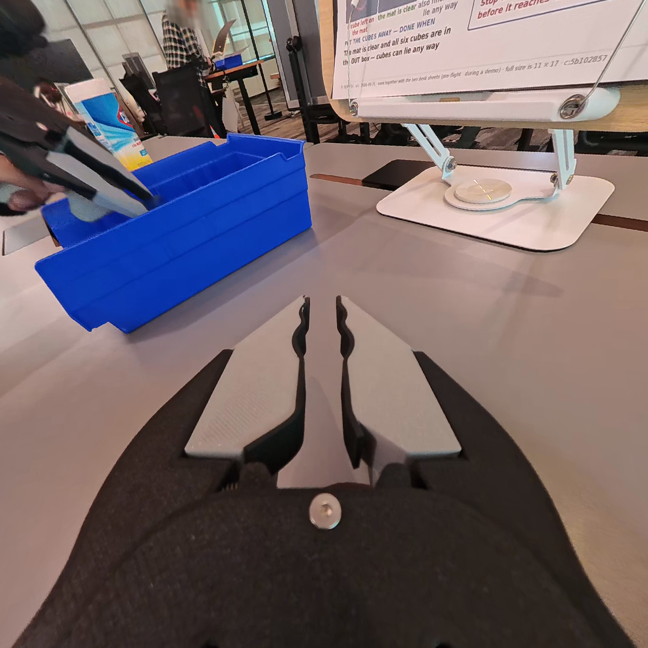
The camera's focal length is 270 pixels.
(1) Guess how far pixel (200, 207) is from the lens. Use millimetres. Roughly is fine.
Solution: 272 millimetres
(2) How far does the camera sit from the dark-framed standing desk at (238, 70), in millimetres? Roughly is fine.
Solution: 3339 millimetres
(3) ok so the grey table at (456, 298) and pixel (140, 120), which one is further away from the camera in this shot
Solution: pixel (140, 120)
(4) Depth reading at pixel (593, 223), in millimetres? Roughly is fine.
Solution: 271 millimetres
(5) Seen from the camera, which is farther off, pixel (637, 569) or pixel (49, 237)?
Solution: pixel (49, 237)
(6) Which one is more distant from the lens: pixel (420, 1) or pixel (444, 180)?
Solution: pixel (444, 180)
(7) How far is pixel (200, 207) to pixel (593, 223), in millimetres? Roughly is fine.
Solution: 392 millimetres
